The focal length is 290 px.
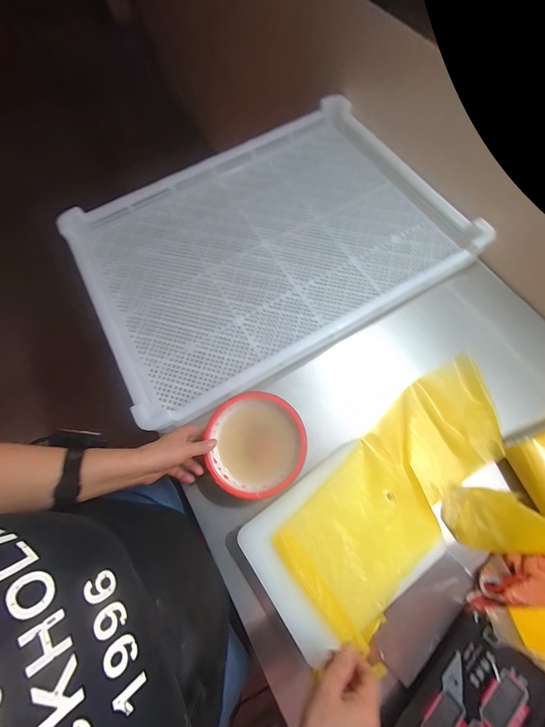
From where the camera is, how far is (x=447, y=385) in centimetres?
54.4

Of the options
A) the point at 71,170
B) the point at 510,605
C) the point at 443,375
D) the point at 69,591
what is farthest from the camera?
the point at 71,170

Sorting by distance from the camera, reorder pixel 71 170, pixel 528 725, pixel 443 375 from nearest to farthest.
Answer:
pixel 528 725
pixel 443 375
pixel 71 170

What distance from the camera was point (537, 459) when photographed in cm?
44.6

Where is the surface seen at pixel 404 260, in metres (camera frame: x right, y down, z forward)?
(0.297, -0.232, 0.643)

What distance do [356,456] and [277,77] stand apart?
104.5 centimetres

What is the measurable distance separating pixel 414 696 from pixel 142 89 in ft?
3.71

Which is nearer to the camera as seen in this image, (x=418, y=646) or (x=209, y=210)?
(x=418, y=646)

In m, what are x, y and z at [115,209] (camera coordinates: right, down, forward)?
(-0.380, -0.371, 0.691)

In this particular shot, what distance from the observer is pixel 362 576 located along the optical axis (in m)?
0.42

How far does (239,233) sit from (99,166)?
1.254 feet

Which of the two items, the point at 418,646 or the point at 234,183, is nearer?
the point at 418,646

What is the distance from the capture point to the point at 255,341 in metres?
0.59

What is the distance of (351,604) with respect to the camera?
15.85 inches

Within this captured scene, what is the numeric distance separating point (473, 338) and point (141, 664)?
2.871 feet

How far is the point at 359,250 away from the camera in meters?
0.66

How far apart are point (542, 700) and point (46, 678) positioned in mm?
543

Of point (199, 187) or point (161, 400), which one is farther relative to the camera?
point (199, 187)

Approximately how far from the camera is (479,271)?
696mm

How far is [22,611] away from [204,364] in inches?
17.78

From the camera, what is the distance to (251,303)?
62.7 centimetres

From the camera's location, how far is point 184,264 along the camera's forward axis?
679 mm

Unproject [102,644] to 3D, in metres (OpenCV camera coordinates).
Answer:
(-0.102, 0.168, 0.172)
